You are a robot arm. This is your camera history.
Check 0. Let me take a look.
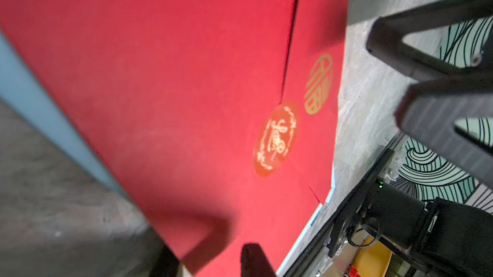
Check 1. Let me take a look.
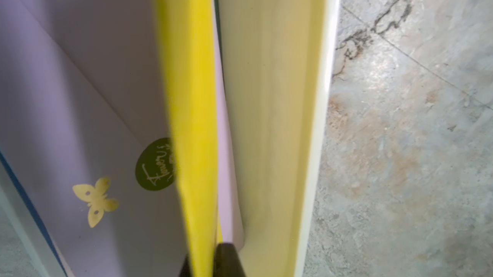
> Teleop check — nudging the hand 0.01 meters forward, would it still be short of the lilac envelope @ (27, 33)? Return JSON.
{"value": true}
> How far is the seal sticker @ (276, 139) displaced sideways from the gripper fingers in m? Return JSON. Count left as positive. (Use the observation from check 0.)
{"left_m": -0.030}
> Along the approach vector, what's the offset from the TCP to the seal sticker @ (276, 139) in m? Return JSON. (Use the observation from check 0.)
{"value_m": 0.038}
